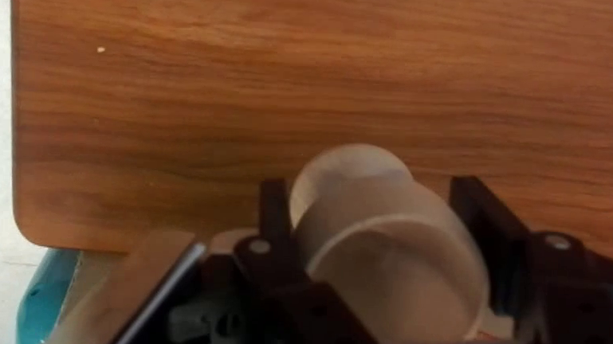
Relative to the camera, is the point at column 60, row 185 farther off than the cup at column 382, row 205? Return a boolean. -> true
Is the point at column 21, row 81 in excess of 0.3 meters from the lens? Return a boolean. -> false
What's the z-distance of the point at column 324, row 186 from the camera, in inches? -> 6.6 inches
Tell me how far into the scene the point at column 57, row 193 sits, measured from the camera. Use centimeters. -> 25.3 centimeters
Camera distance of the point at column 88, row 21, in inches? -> 8.9 inches
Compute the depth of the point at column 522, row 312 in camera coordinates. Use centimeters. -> 12.4 centimeters
